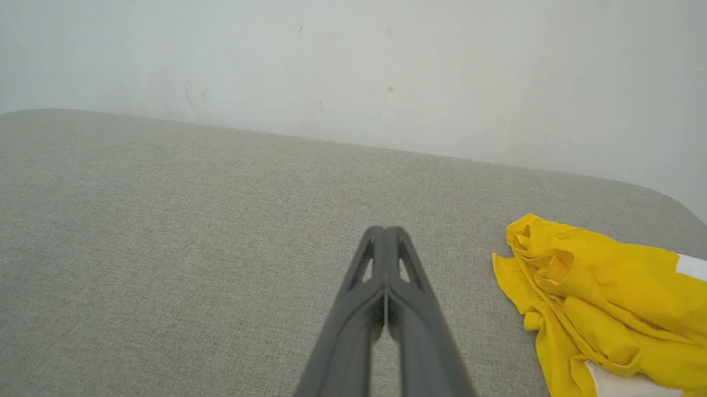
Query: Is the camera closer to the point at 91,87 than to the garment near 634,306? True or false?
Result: False.
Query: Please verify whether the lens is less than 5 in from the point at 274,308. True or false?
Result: False.
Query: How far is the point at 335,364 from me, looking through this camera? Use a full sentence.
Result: The range from the camera to the point at 335,364 is 2.5 in.
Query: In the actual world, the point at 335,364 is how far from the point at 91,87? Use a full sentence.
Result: A string stretched from the point at 335,364 to the point at 91,87 would measure 34.9 in.
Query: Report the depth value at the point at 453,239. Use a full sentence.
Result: Relative to the camera, the point at 453,239 sits at a depth of 12.9 in.
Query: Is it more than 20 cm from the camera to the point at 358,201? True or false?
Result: True.
